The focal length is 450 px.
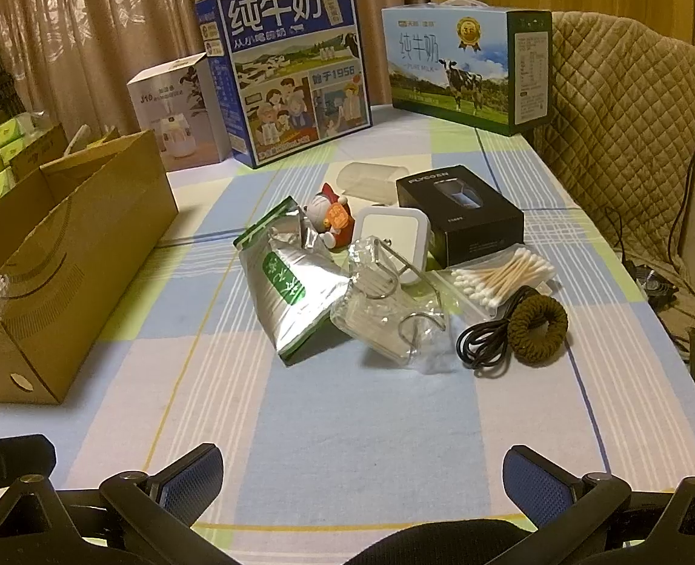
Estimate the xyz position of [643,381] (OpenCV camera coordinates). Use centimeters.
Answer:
(20.8, 6.4, 26.3)

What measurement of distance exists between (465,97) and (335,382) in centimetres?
55.8

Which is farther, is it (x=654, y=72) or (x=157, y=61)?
(x=157, y=61)

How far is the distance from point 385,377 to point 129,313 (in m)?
0.278

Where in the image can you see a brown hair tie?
(538, 322)

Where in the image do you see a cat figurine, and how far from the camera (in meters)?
(334, 213), 0.448 meters

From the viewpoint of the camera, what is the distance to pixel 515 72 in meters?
0.590

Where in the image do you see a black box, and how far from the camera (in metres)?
(461, 213), 0.391 metres

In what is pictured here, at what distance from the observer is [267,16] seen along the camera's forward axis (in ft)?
1.844

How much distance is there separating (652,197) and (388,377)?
2.788ft

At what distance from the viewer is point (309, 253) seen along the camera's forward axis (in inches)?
14.75

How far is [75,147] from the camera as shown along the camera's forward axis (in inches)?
48.88

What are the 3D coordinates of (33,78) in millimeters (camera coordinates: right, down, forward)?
(-1456, -1005, 1574)

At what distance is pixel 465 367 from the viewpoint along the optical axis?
30.3cm

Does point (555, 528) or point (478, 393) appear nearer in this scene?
point (555, 528)

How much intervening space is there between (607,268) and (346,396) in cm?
27.0

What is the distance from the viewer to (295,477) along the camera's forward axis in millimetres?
252

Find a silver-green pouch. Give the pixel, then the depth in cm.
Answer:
(291, 292), 35.3 cm

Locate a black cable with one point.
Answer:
[485, 347]

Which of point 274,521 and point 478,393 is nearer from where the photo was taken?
point 274,521

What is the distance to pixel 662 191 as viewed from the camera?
0.798 m

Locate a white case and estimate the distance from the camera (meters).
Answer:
(391, 231), 0.379 meters

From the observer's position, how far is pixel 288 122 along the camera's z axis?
0.665m
